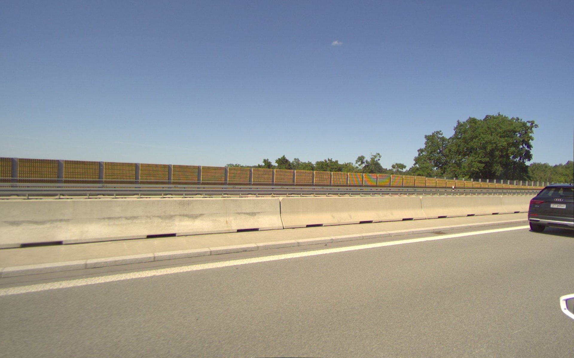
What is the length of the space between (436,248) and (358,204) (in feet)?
10.5

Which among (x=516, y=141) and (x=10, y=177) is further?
(x=516, y=141)

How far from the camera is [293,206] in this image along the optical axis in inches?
324

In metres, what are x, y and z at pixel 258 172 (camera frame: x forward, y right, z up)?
(23.62, -2.47, 0.66)

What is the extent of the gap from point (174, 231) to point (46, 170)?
15.6m

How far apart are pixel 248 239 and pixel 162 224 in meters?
1.89

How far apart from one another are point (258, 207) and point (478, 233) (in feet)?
21.3

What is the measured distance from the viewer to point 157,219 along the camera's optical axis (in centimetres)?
638

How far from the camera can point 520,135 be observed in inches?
2052

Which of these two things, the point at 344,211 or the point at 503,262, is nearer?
the point at 503,262

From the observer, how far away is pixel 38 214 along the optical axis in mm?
5423

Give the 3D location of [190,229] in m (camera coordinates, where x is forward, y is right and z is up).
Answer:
(6.62, -2.22, -1.05)

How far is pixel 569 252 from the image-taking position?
6.43m

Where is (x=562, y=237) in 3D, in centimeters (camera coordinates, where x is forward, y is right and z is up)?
(720, 669, -133)

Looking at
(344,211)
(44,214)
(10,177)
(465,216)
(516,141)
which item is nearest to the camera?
(44,214)

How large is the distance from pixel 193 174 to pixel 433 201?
15.8 m

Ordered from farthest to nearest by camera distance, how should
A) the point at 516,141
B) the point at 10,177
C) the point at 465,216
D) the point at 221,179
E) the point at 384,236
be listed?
the point at 516,141 > the point at 221,179 > the point at 10,177 > the point at 465,216 > the point at 384,236

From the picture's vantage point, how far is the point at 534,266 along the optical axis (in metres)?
5.33

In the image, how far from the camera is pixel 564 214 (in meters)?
7.08

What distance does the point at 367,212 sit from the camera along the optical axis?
31.4ft

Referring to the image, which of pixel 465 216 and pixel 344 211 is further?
pixel 465 216

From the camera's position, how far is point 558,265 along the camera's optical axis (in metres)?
5.44

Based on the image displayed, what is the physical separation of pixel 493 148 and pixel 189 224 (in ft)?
205
